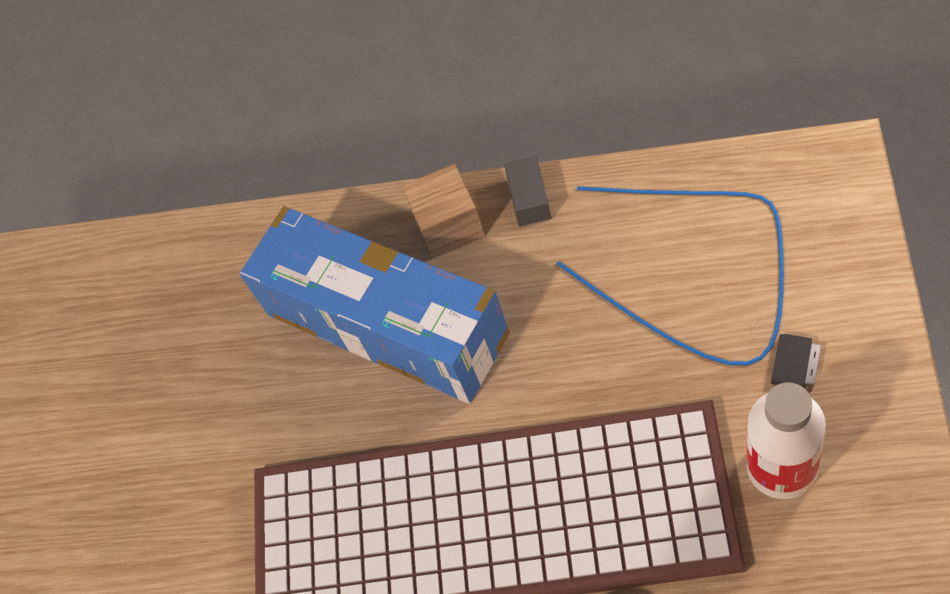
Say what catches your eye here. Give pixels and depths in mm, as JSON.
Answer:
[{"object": "cube", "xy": [444, 210], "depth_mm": 1045}, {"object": "plug", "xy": [795, 361], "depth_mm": 974}]

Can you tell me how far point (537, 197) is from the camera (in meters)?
1.06

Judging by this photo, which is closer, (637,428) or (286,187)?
(637,428)

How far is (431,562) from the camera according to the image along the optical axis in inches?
37.10

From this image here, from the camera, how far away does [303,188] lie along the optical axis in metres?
2.05

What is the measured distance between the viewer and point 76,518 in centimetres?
102.8

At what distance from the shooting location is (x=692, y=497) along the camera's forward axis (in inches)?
36.78

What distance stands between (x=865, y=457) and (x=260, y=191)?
1.31 meters

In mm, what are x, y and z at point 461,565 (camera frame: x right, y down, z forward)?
(-10, 195, 938)

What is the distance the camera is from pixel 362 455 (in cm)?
99.5

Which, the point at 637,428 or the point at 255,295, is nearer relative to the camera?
the point at 637,428

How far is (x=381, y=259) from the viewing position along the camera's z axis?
1001 millimetres

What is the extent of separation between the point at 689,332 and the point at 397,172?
108.4 cm

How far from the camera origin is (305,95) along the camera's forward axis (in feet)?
7.00

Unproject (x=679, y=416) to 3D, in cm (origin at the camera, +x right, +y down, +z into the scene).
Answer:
(15.3, 9.0, 96.5)

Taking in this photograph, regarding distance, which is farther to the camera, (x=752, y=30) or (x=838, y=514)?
(x=752, y=30)

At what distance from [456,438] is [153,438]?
25.5 cm

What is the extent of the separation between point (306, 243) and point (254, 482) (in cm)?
19.1
